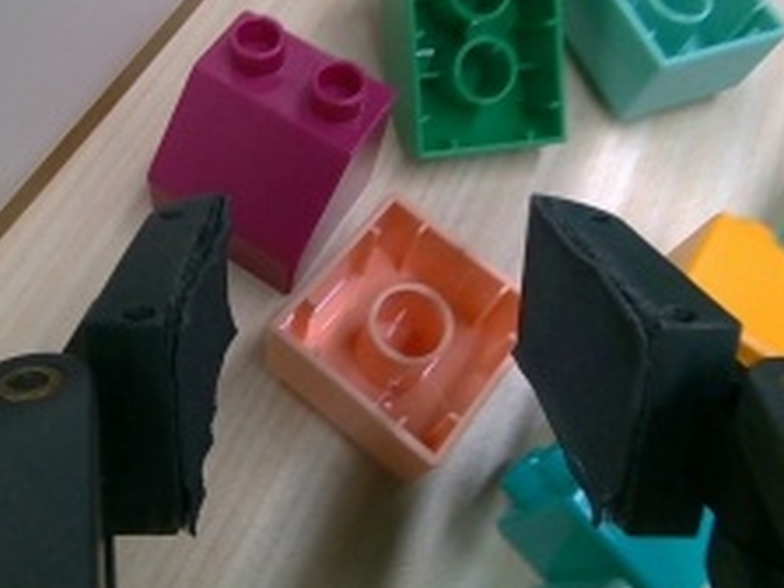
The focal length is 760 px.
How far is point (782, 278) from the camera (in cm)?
11.7
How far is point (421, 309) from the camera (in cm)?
12.1
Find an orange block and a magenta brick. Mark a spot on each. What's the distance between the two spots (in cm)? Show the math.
Orange block: at (393, 334), depth ≈ 12.3 cm
Magenta brick: at (271, 141), depth ≈ 12.6 cm
Gap in the image plane ≈ 3.7 cm
Depth gap = 12.6 - 12.3 = 0.3 cm
Total distance = sqrt(gap in the image plane^2 + depth gap^2) = sqrt(3.7^2 + 0.3^2) = 3.7 cm
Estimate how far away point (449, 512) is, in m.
0.127
